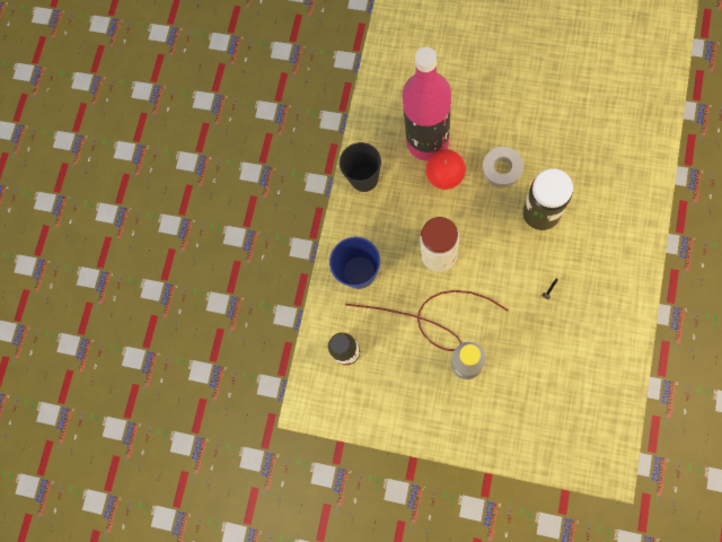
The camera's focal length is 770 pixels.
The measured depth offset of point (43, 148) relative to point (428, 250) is 0.94m.
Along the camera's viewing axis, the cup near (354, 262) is 1.33m out.
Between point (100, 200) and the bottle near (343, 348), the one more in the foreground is the bottle near (343, 348).
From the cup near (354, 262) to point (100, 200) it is 1.05m.
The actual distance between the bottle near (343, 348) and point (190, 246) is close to 0.97m.
